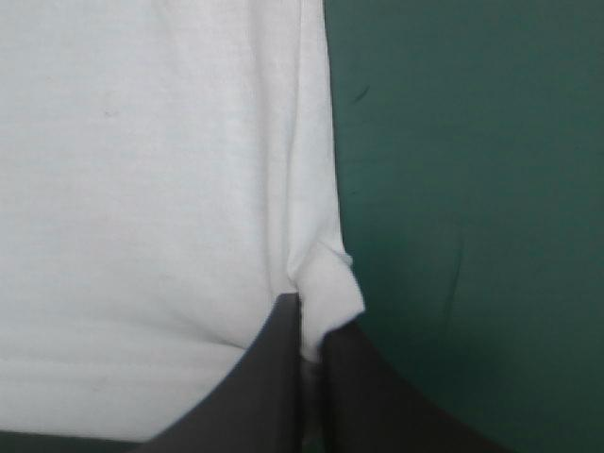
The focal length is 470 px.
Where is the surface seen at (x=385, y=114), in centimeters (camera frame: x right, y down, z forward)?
(3.1, -3.3, 17.3)

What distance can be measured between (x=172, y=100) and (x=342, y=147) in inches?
2.59

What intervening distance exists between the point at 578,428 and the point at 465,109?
4.52 inches

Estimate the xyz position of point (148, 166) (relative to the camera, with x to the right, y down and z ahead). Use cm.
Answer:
(-5.6, -1.4, 17.3)

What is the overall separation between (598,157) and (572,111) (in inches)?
0.72

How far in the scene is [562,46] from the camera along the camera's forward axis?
169 mm

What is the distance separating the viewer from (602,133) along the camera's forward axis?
0.165 m

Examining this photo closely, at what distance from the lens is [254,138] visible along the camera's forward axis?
0.169 meters

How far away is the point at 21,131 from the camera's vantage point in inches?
7.04

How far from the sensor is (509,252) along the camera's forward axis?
0.536 ft

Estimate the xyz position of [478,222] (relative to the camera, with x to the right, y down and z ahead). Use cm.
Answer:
(6.3, 0.6, 16.6)

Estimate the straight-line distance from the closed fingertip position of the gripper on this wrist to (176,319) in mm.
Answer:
64

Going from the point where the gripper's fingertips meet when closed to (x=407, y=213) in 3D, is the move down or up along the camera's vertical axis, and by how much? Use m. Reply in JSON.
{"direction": "up", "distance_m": 0.029}

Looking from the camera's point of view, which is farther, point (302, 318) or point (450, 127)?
point (450, 127)

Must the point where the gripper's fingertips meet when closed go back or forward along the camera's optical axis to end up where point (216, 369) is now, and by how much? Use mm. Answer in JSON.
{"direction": "forward", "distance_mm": 42}

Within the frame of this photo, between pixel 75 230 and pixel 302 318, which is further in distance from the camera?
pixel 75 230

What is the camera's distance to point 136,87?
0.177 meters

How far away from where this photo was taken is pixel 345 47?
0.178 meters

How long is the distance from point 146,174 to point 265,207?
0.046 m

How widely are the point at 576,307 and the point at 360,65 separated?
0.372ft

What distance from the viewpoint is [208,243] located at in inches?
6.60

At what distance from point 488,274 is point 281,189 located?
0.078 metres

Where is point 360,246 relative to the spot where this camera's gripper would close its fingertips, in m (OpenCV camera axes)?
(0.020, -0.017, 0.047)

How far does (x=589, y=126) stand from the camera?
0.166 meters

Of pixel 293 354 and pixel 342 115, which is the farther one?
pixel 342 115
